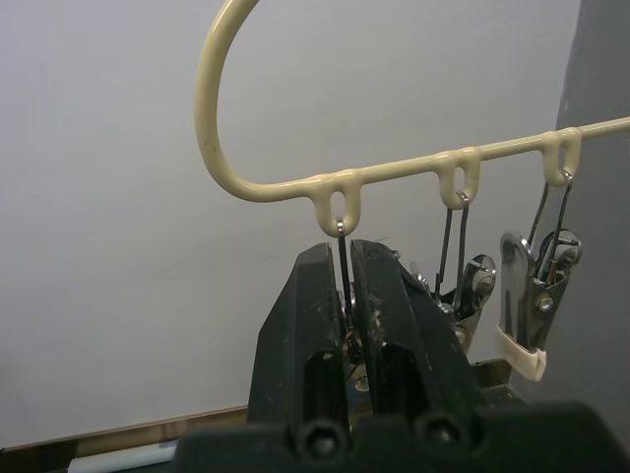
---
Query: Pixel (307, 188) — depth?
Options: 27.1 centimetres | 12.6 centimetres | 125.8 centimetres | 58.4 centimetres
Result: 12.6 centimetres
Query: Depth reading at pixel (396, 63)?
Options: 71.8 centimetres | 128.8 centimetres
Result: 71.8 centimetres
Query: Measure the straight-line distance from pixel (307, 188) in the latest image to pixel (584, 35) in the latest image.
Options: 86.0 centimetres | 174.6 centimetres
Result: 86.0 centimetres
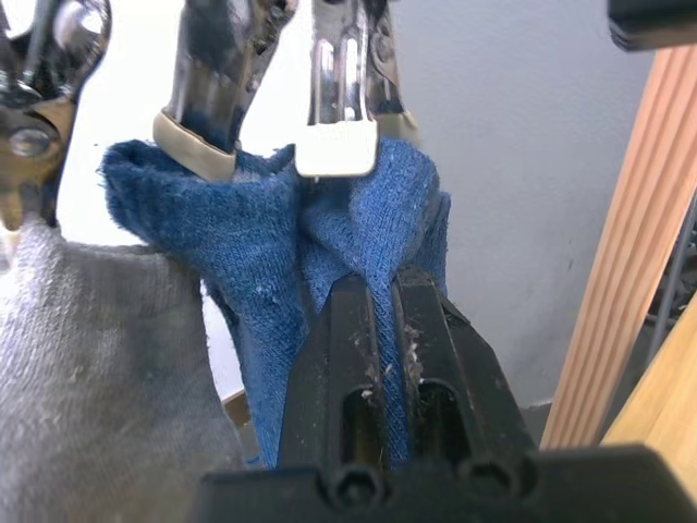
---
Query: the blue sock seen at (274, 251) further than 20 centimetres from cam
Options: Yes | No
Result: No
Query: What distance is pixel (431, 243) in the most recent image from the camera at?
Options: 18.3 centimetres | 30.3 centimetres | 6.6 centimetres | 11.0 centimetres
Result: 11.0 centimetres
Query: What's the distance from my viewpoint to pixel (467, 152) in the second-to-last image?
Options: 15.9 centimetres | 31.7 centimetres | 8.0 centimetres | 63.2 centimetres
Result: 15.9 centimetres
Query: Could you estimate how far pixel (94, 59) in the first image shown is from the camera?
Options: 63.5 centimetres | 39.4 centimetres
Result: 63.5 centimetres
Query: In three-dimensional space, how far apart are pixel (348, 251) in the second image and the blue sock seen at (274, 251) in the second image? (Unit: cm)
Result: 2.0 centimetres
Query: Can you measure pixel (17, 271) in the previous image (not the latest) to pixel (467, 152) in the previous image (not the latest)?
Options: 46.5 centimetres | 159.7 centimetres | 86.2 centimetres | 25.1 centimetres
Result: 86.2 centimetres
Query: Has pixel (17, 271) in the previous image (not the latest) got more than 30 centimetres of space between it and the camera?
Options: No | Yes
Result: Yes
